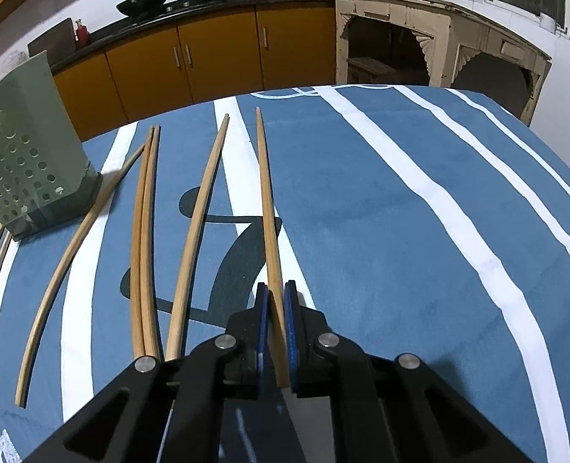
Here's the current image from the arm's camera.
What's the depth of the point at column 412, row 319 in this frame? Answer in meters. 0.120 meters
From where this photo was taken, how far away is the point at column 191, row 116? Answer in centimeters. 27.6 centimeters
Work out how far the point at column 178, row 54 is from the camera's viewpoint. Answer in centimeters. 97.2 centimeters
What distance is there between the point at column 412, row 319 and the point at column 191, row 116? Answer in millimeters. 301 millimeters
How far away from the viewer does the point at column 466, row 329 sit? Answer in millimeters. 111 millimeters
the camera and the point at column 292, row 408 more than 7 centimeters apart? Yes
